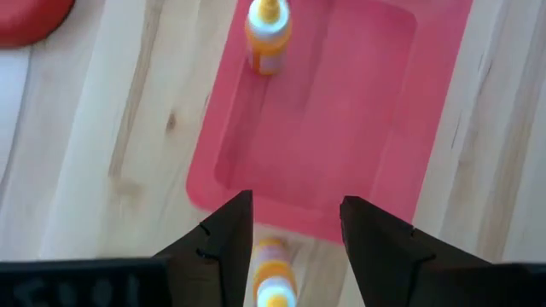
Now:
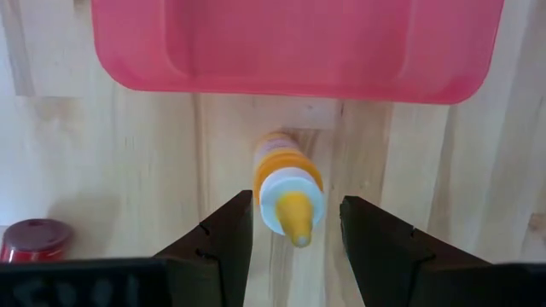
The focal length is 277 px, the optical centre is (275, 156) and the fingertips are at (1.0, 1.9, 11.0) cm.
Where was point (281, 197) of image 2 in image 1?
[270, 298]
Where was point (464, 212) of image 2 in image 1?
out of view
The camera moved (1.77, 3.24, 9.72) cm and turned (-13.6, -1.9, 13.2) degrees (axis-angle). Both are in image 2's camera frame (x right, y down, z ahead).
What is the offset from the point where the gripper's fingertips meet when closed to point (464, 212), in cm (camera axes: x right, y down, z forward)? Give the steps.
In image 1: out of view, so can't triangulate
Estimated depth ~ 22.9 cm
Right of the camera ~ 15.8 cm
Down from the camera ~ 4.7 cm
From the fingertips = (right, down, depth) - fingertips = (15.8, 4.7, 22.9) - (1.0, 1.9, 11.0) = (14.8, 2.8, 11.9) cm
Between the fingers? no
